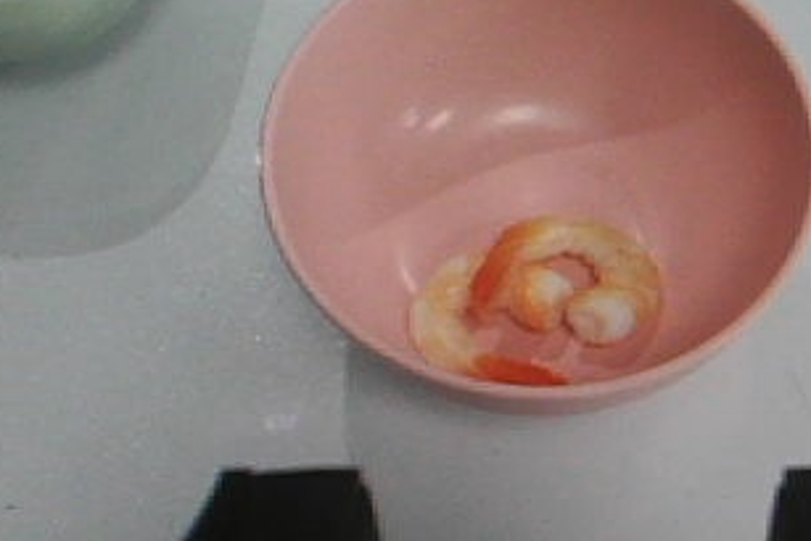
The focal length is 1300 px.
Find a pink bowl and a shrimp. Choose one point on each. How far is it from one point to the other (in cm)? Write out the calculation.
Pink bowl: at (508, 75), depth: about 36.1 cm
Shrimp: at (600, 312), depth: about 32.8 cm
Gap across the image: about 6.8 cm
Depth gap = 36.1 - 32.8 = 3.3 cm
Distance = sqrt(gap across the image^2 + depth gap^2) = sqrt(6.8^2 + 3.3^2) = 7.6 cm
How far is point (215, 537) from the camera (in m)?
0.10
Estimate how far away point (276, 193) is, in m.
0.30
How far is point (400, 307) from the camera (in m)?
0.34
